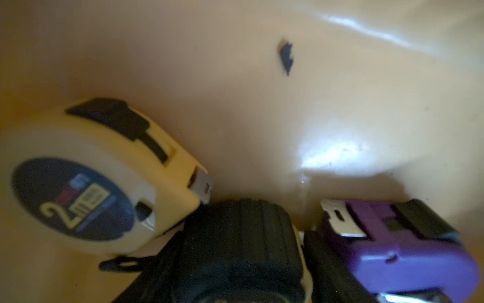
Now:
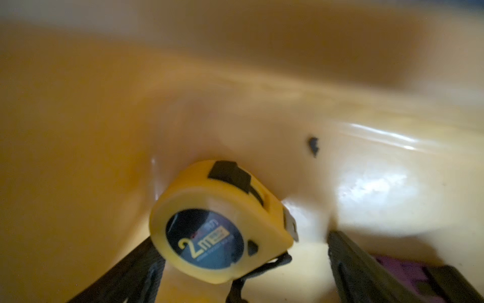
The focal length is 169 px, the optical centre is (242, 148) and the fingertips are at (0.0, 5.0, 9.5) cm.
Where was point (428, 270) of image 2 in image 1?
[397, 207]
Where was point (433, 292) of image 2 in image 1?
[402, 226]
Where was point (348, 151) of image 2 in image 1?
[329, 64]
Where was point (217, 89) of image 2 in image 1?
out of view
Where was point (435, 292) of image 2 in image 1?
[404, 226]
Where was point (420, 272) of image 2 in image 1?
[389, 209]
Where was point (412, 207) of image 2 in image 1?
[392, 139]
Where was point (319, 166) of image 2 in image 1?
[292, 87]
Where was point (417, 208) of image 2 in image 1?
[396, 140]
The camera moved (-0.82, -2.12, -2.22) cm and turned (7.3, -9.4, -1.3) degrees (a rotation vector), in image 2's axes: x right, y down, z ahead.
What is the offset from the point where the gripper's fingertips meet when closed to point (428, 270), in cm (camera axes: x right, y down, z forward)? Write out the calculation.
Match in image 1: (397, 207)
Lens distortion: small
With the camera's turn undone = (397, 207) rotated by (-7.3, 9.4, 1.3) degrees = (469, 253)
Shift in x = 469 - 428 = 41 px
Pixels from centre = 469 - 242 = 227 px
Depth = (focal length * move right - pixels from centre * move ahead) / shift = (169 * (-0.82) - 227 * (-2.22)) / 41 = (-138.58 - (-503.94)) / 41 = 365.36 / 41 = 8.9 cm
Right of the camera ~ 9.8 cm
Down from the camera ~ 6.1 cm
From the fingertips = (right, down, depth) - fingertips = (9.8, 6.1, 8.9) - (0.0, 5.0, 9.5) = (9.8, 1.1, -0.6) cm
Between the fingers? no
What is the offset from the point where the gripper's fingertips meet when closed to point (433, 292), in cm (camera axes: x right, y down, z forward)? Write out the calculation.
Match in image 1: (402, 226)
Lens distortion: small
With the camera's turn undone = (402, 226) rotated by (-7.3, 9.4, 1.3) degrees = (480, 280)
Shift in x = 480 - 433 = 47 px
Pixels from centre = 480 - 242 = 238 px
Depth = (focal length * move right - pixels from centre * move ahead) / shift = (169 * (-0.82) - 238 * (-2.22)) / 47 = (-138.58 - (-528.36)) / 47 = 389.78 / 47 = 8.3 cm
Right of the camera ~ 9.4 cm
Down from the camera ~ 6.6 cm
From the fingertips = (right, down, depth) - fingertips = (9.4, 6.6, 8.3) - (0.0, 5.0, 9.5) = (9.4, 1.6, -1.2) cm
Between the fingers? no
